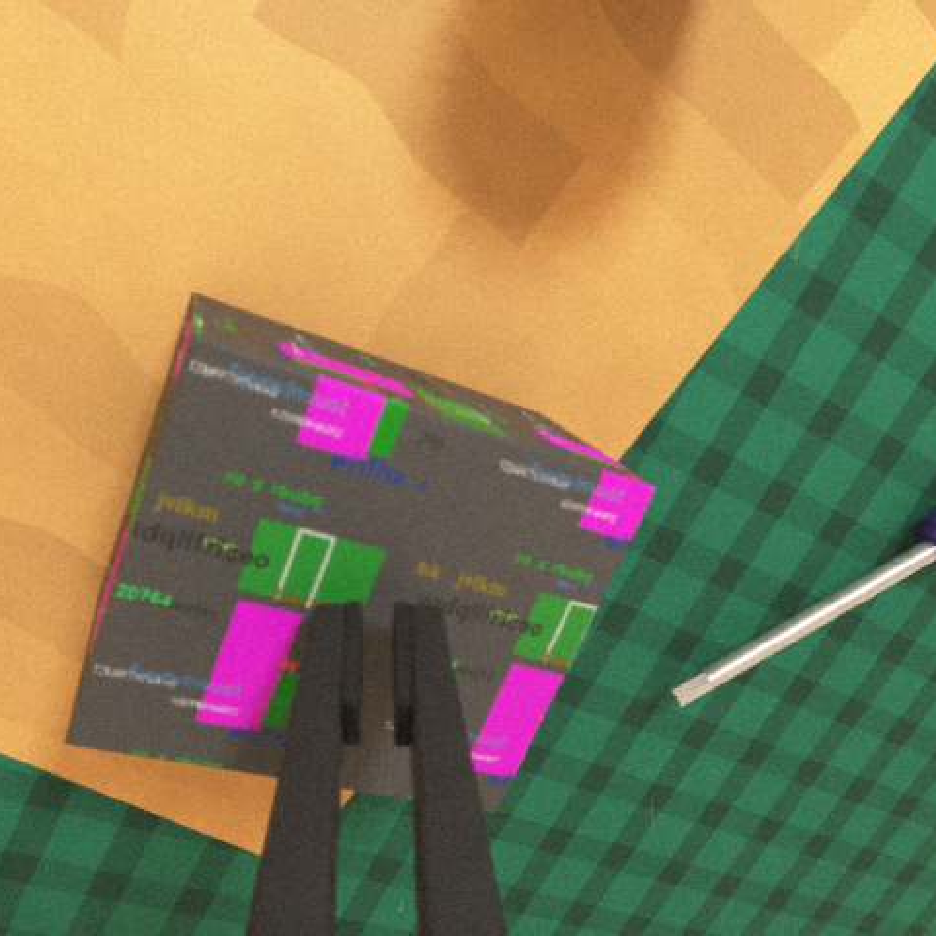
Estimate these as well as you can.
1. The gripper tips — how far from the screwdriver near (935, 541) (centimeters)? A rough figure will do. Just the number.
17
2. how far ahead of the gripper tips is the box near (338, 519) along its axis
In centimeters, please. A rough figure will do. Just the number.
1
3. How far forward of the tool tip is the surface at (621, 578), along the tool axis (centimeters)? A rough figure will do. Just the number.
6
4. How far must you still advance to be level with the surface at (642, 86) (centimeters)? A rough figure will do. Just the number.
9
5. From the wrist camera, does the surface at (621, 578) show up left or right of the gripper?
right
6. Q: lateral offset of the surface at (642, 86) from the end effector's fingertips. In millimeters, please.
right by 53
